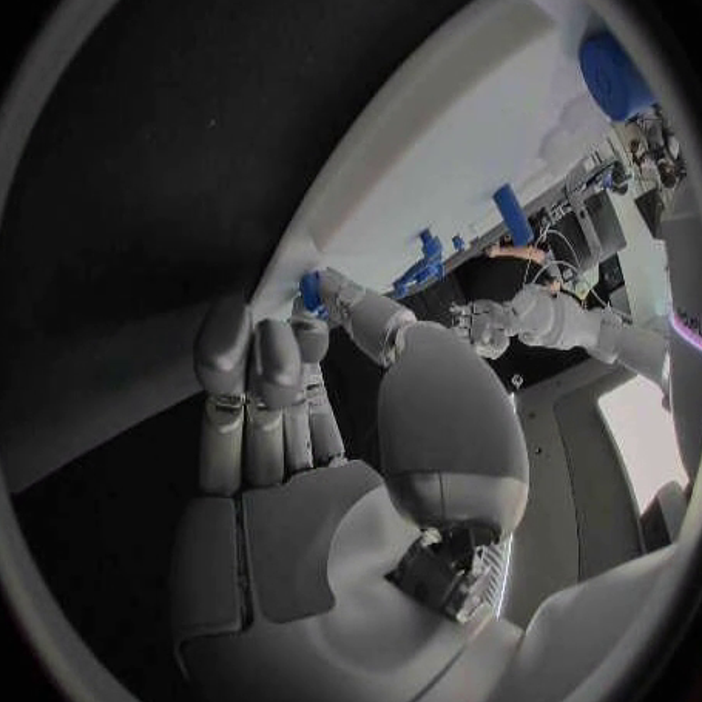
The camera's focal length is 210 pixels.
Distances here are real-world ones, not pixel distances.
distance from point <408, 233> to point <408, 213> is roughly 27mm
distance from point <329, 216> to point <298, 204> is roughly 20mm
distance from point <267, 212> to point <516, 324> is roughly 476mm
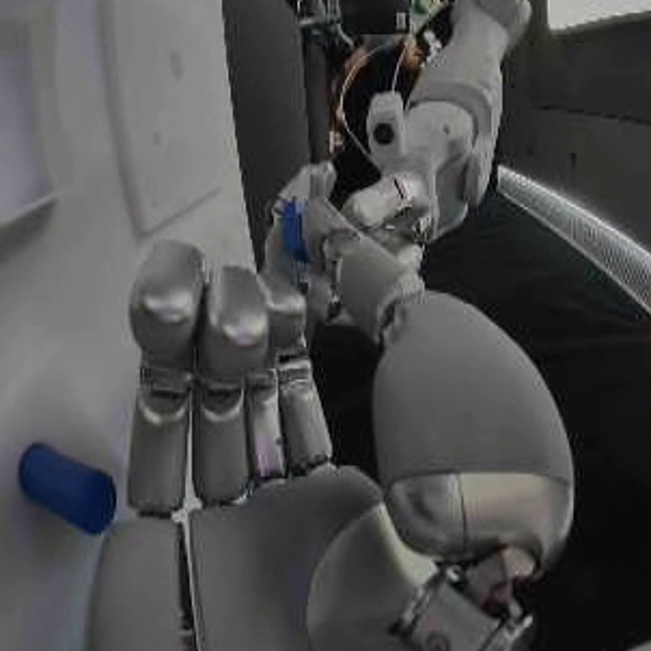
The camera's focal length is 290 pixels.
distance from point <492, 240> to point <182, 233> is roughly 2270mm
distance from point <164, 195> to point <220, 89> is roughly 120mm
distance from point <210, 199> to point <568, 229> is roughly 2539mm
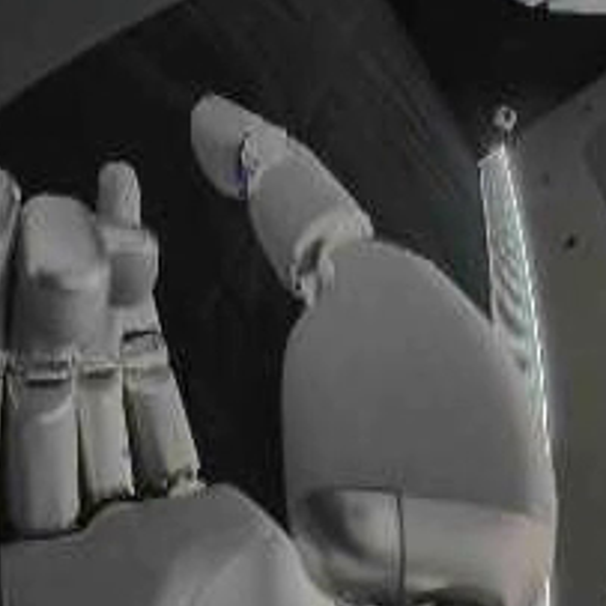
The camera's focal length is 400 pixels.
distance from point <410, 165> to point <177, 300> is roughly 1543mm
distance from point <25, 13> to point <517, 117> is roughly 3557mm
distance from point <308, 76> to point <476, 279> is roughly 1423mm
